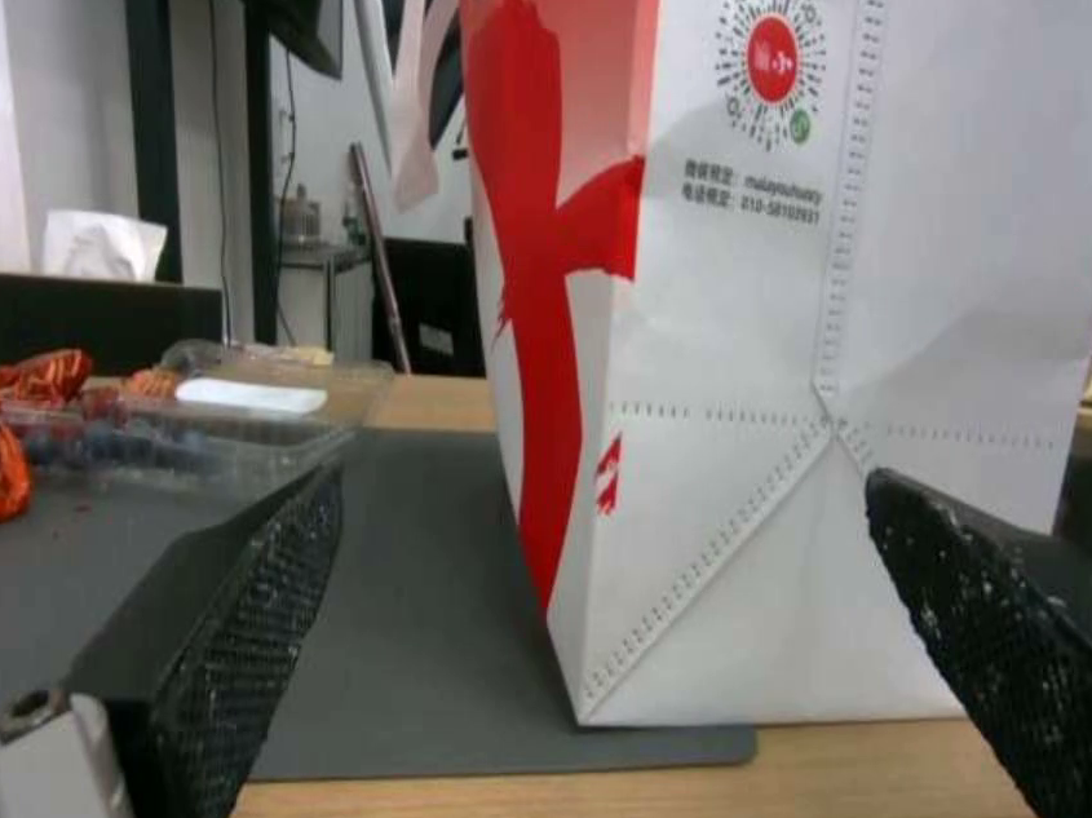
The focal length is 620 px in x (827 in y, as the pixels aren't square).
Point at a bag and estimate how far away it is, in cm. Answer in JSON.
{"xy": [755, 376], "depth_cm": 22.4}
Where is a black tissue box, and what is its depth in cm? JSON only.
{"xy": [83, 317], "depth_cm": 66.3}
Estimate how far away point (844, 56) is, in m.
0.210
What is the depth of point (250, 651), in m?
0.088
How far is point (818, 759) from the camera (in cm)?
23.1
